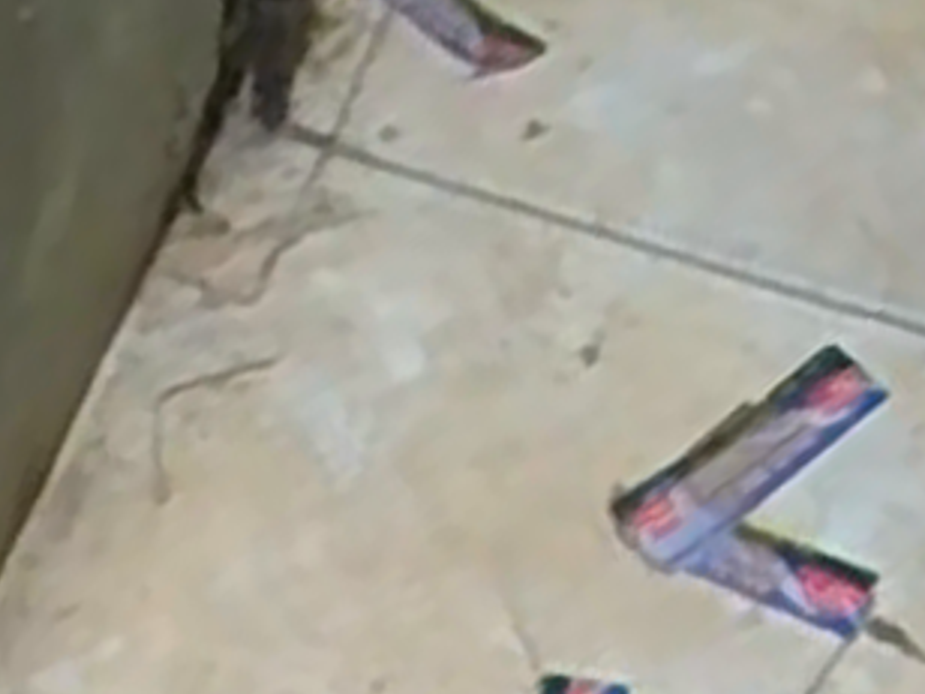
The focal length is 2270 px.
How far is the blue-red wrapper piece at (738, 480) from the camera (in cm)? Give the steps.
Edges: (832, 343), (832, 634)
True span ≈ 8.5 cm
Apparent span = 634 - 343 = 291 px
Depth = focal length · true span / apparent span = 2270 · 8.5 / 291 = 66.3 cm
